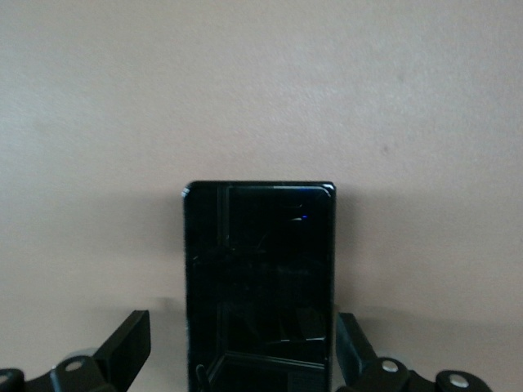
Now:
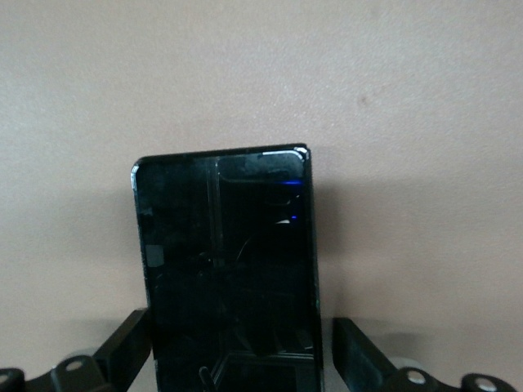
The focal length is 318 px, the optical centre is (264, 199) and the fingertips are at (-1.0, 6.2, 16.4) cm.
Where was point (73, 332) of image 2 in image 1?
[90, 318]
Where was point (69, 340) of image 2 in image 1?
[86, 326]
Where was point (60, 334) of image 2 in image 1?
[79, 319]
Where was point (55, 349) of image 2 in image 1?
[72, 333]
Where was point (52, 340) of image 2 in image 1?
[71, 324]
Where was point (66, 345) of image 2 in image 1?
[82, 329]
